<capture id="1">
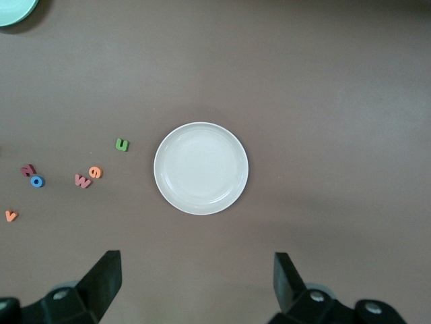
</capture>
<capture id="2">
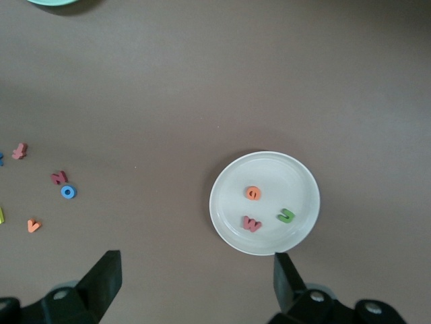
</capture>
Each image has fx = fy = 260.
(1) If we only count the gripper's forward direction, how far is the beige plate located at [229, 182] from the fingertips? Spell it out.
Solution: thirty-two centimetres
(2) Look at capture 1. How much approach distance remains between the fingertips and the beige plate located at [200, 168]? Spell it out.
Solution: forty-one centimetres
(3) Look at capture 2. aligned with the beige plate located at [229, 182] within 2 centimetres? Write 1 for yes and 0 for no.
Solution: 0
